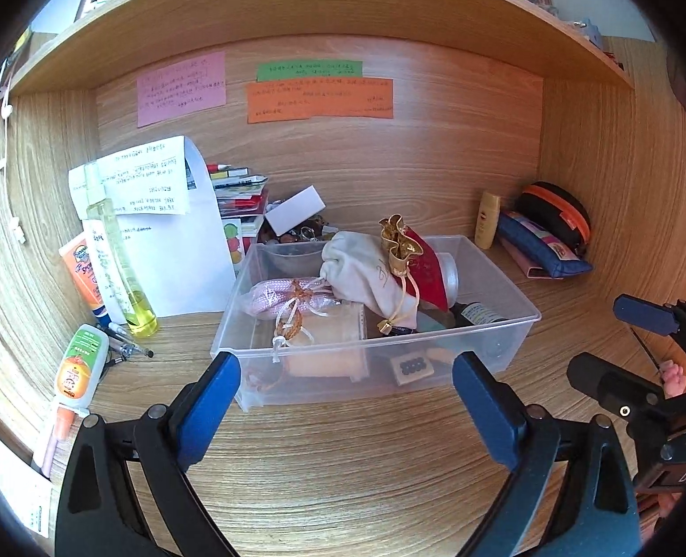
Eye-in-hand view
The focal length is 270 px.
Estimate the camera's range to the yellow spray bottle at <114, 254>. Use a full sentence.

The camera is separated from the yellow spray bottle at <114, 254> by 21.1 centimeters.

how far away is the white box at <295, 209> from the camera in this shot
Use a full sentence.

The distance from the camera to the white box at <295, 209> comes out to 32.4 centimeters.

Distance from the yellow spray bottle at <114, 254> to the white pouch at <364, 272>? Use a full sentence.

The Euclidean distance from the white pouch at <364, 272> to the yellow spray bottle at <114, 254> measures 25.7 centimeters.

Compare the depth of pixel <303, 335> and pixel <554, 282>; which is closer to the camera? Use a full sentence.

Looking at pixel <303, 335> and pixel <554, 282>, what sits nearer the lens is pixel <303, 335>.

